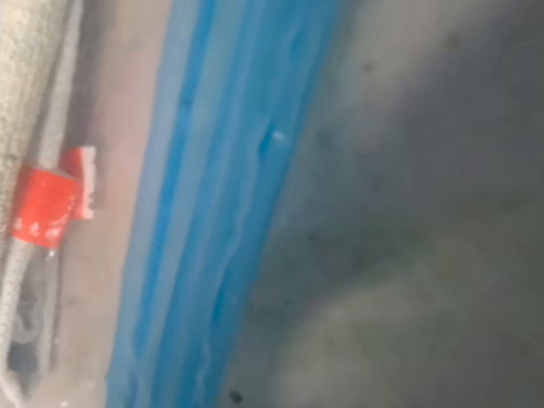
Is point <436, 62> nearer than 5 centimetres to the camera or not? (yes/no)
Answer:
No.
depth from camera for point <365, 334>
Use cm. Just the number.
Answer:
8.7
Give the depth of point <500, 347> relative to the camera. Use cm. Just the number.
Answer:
7.8
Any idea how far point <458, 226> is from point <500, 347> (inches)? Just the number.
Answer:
0.6
